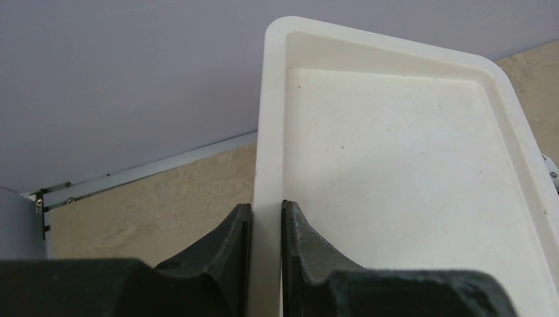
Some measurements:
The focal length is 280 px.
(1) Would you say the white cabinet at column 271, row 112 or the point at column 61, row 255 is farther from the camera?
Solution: the point at column 61, row 255
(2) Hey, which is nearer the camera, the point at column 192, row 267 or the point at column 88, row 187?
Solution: the point at column 192, row 267
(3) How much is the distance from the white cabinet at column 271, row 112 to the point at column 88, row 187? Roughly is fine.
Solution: 40 cm
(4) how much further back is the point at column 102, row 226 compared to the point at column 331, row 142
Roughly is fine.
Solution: 20 cm
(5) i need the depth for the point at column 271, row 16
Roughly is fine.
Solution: 31 cm
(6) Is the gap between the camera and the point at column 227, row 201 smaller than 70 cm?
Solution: yep
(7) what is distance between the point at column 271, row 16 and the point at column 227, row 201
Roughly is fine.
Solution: 25 cm
